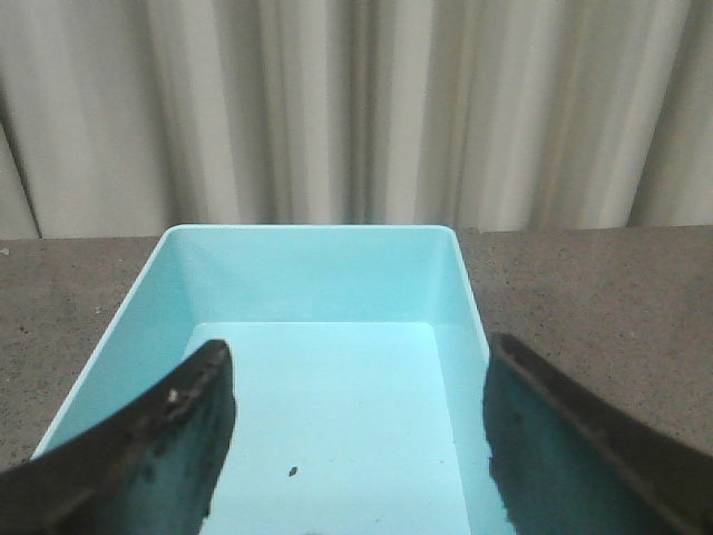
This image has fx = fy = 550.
(1) From the camera's point of view, is the spot at pixel <59, 354> more than 100 cm away? Answer yes or no.
Solution: no
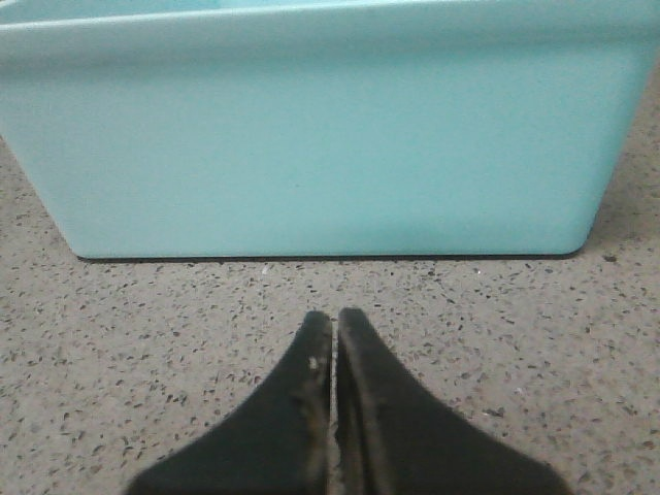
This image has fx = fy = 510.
(2) From the camera's point of view, is the spot at pixel <533, 60> more than 20 cm away? Answer yes or no.
Solution: no
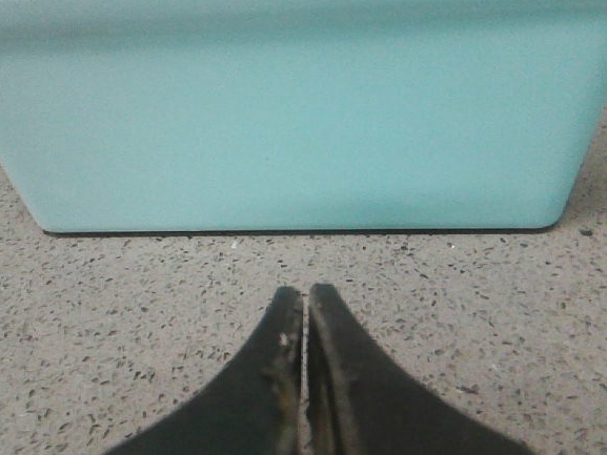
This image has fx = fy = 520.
(3) From the camera's point of view, is the spot at pixel <149, 92> more than 30 cm away? Answer yes or no.
Solution: no
